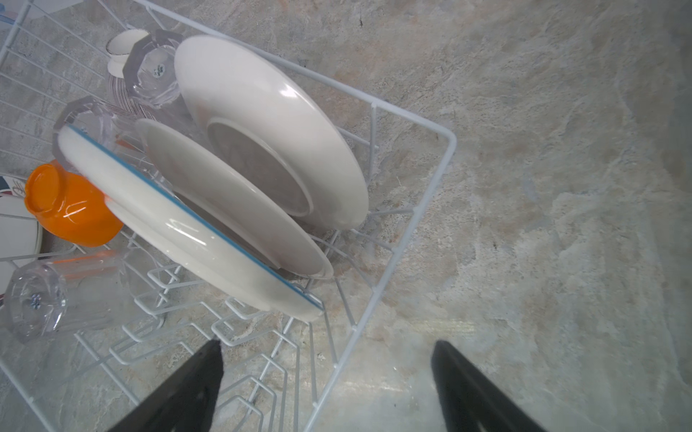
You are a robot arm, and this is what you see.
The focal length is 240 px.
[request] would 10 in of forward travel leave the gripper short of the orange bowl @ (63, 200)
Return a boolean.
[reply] False
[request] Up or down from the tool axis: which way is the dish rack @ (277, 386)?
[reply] Down.
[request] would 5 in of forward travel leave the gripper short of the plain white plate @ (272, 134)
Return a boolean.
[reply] False
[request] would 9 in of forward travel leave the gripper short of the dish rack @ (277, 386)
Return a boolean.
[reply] False
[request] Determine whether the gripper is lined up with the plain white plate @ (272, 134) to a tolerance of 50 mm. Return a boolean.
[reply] False
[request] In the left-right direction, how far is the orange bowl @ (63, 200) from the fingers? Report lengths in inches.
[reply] Left 11.3 in.
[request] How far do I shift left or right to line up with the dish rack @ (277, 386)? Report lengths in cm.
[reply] Left 5.2 cm.
